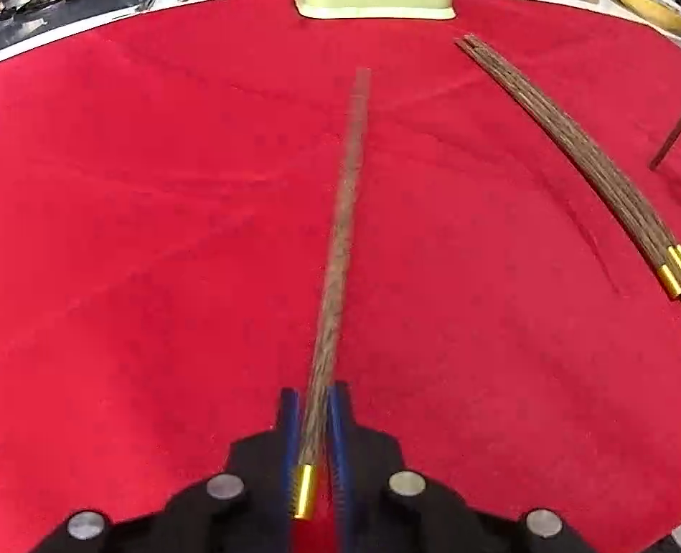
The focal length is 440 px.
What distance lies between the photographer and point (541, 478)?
11.8 centimetres

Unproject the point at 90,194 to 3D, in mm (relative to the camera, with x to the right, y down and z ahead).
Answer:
(-122, -42, 191)

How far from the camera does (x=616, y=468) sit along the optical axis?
4.63 inches

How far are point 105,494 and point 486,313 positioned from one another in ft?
0.47

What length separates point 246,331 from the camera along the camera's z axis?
0.15m

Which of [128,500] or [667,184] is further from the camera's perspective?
[667,184]

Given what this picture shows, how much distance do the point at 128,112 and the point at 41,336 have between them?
15.8cm

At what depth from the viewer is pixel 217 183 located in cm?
19.4

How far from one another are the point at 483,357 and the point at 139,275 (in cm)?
13.2

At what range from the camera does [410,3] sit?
0.33 meters

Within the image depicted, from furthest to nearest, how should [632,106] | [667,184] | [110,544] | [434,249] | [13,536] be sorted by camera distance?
[632,106]
[667,184]
[434,249]
[13,536]
[110,544]

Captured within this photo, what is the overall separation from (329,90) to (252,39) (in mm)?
107

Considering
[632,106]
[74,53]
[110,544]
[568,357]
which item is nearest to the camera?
[110,544]

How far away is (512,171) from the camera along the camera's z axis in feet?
0.68

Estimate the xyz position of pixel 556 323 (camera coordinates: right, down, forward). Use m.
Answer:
(0.082, 0.017, 0.152)

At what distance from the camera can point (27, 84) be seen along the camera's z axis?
0.28 m

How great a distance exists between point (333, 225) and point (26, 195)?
0.17 m

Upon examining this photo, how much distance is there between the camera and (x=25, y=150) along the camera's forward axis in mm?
219

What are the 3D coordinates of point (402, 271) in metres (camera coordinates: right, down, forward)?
(0.023, -0.002, 0.165)

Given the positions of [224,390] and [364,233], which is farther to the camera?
[364,233]

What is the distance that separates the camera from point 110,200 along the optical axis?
188 mm

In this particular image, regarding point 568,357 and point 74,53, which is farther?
point 74,53

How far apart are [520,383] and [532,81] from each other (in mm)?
234
